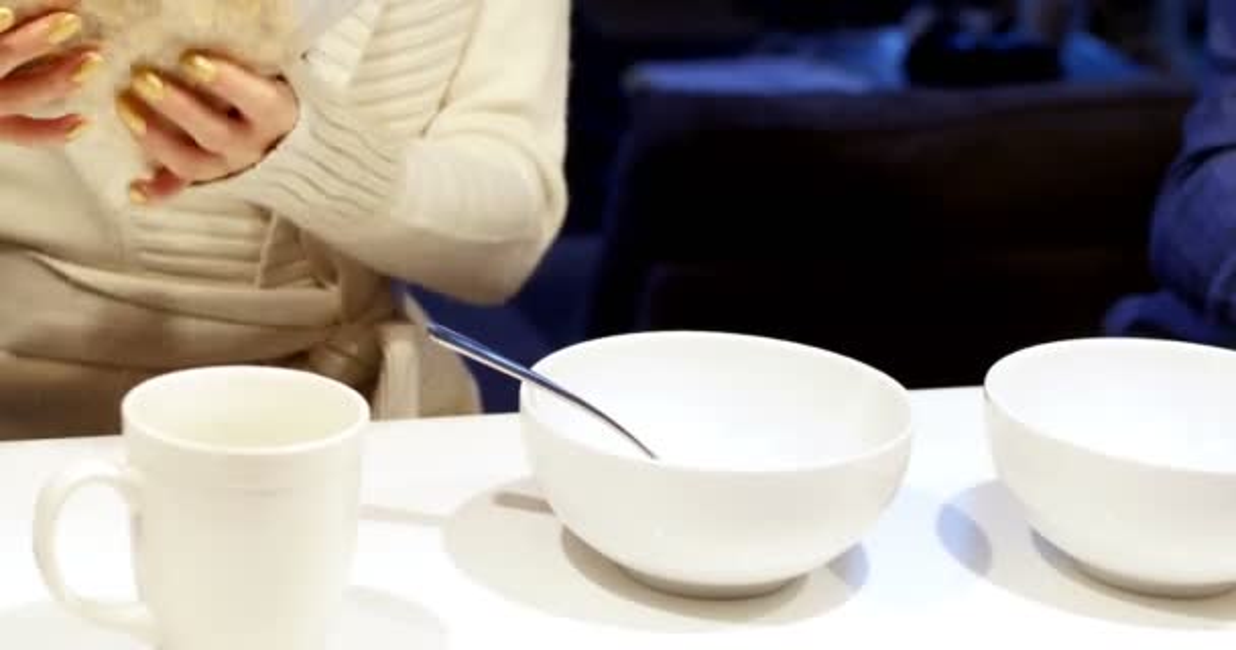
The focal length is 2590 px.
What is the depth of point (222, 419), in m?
0.975
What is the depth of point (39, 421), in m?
1.316
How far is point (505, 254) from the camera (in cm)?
137.9
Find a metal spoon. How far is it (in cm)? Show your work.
Pixel: (521, 374)
Opposite edges: (425, 326), (655, 453)
Apparent span = √((655 - 425)² + (453 - 326)²) = 263 px
True span ≈ 10.8 cm
Distance = focal length · true span / apparent span = 2590 · 10.8 / 263 = 106.4 cm
